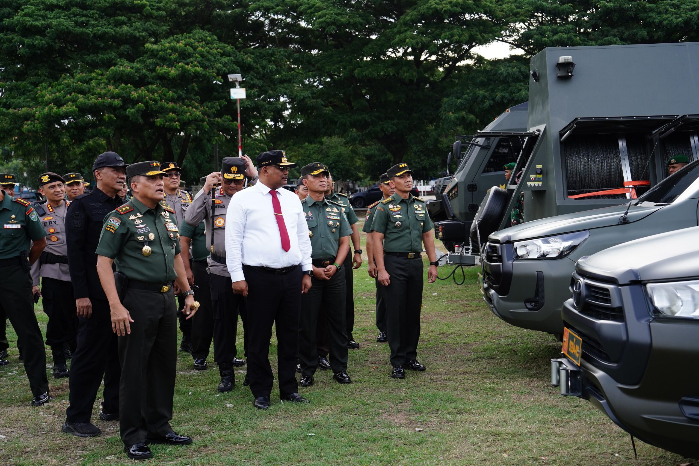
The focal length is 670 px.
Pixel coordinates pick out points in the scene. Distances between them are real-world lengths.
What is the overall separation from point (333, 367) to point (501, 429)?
2.05 metres

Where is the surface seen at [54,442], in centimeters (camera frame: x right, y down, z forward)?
(-211, 150, 483)

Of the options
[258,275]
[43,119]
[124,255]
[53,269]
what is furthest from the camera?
[43,119]

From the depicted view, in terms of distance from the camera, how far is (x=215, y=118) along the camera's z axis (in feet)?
90.6

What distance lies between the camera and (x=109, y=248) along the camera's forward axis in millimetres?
4426

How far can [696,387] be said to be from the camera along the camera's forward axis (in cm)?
296

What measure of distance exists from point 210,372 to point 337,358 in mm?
1413

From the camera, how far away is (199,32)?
2802cm

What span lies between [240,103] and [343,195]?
2135 cm

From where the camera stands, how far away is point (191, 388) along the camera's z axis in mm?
6230

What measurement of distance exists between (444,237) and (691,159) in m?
5.43

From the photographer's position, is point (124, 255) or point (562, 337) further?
point (562, 337)

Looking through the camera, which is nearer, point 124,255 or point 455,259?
point 124,255

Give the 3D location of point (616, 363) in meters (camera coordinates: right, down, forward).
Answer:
(1.27, 0.62, 3.21)

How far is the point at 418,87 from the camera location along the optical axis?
32.5 meters

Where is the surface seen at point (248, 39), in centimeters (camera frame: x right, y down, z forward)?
(-468, -891, 3112)

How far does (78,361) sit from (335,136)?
3044 cm

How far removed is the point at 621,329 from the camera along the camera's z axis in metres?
3.19

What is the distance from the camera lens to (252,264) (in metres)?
5.45

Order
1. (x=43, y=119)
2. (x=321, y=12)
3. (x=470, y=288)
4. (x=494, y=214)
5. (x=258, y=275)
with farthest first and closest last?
(x=321, y=12) > (x=43, y=119) > (x=470, y=288) > (x=494, y=214) > (x=258, y=275)

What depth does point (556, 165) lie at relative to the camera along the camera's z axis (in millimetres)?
7684

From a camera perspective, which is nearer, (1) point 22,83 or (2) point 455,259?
(2) point 455,259

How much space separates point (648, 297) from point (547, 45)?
25.7 meters
